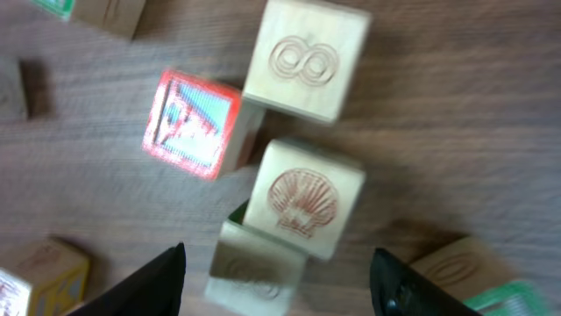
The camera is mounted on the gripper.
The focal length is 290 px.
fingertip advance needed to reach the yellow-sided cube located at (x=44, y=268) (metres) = 0.027
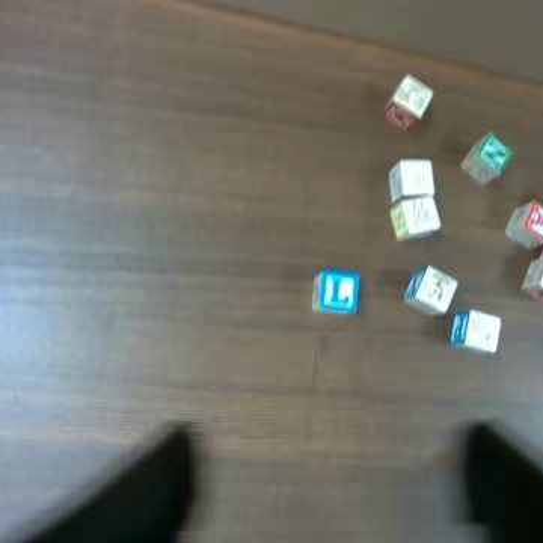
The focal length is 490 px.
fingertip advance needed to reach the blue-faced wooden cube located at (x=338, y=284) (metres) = 0.275
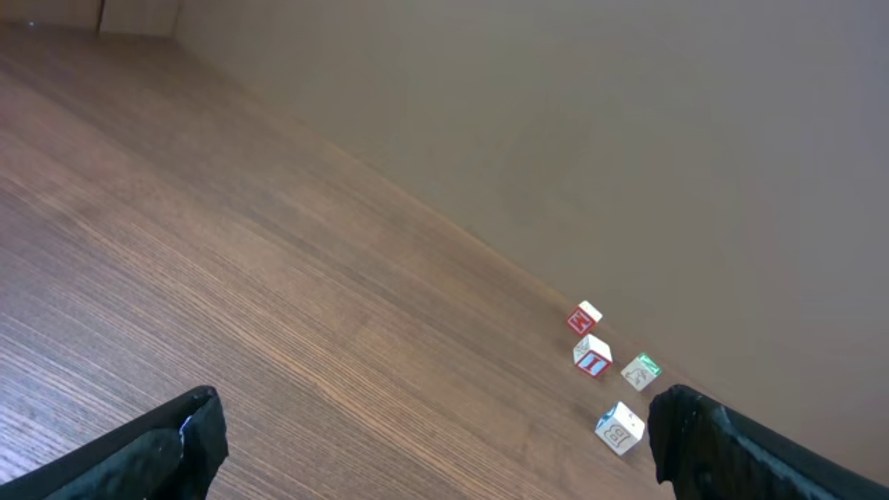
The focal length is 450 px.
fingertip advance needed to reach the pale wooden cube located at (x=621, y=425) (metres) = 0.223
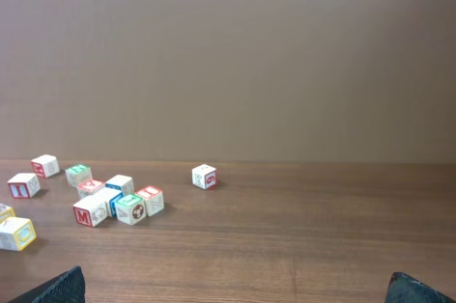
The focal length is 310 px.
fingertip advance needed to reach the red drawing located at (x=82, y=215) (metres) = 0.292
